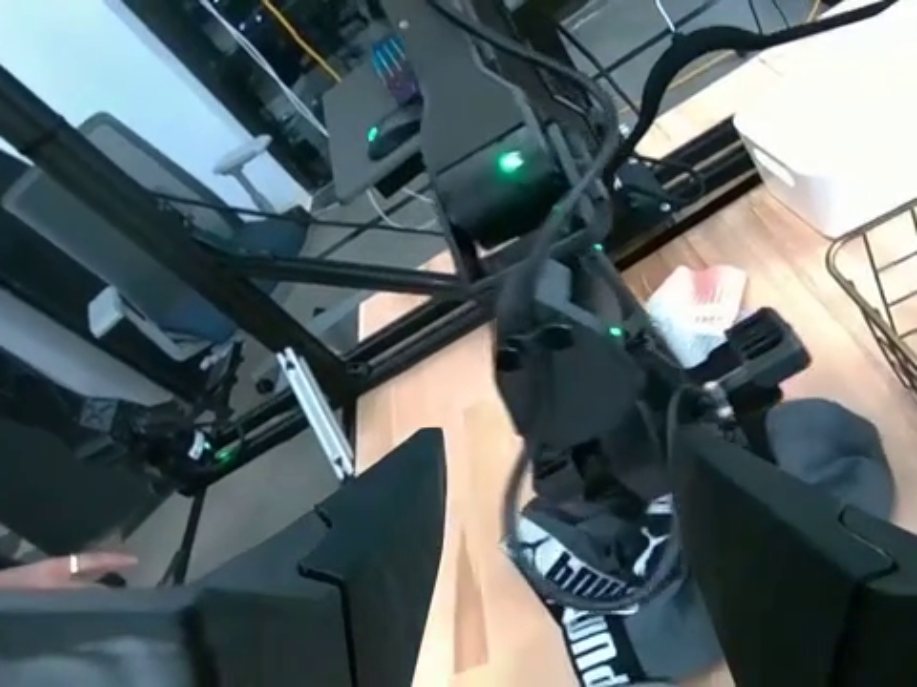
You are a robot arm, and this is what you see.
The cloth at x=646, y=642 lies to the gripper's right.
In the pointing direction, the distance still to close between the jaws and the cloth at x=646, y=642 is 0.193 meters.
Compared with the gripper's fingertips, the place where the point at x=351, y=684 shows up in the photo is lower.
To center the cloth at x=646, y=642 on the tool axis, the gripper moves 0.073 meters right and 0.249 meters down.
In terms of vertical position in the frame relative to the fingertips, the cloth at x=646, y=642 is further down.
